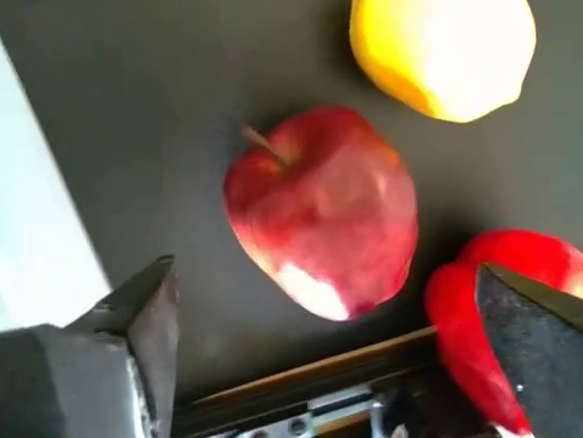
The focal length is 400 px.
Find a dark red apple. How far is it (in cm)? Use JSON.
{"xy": [323, 209], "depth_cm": 12.3}
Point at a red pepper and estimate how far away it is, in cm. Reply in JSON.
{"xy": [459, 312], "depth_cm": 17.2}
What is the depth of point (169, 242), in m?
0.166
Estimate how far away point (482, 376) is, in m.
0.167
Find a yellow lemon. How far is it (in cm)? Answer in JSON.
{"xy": [445, 55], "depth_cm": 12.5}
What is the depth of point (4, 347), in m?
0.040
